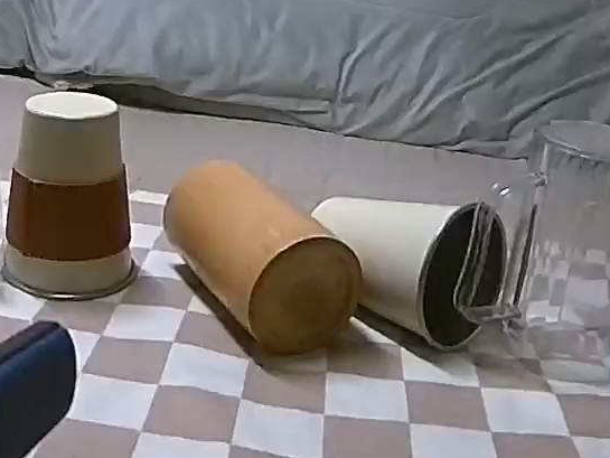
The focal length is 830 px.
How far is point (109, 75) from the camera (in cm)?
113.1
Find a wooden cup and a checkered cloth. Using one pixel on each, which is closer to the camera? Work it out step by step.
Wooden cup: at (255, 251), depth ~ 41.3 cm
Checkered cloth: at (367, 442), depth ~ 35.3 cm
Comparison: 35.3 < 41.3
Answer: checkered cloth
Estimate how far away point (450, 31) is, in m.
1.213
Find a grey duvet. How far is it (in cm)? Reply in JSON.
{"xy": [367, 8], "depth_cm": 121.7}
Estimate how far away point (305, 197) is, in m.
0.883
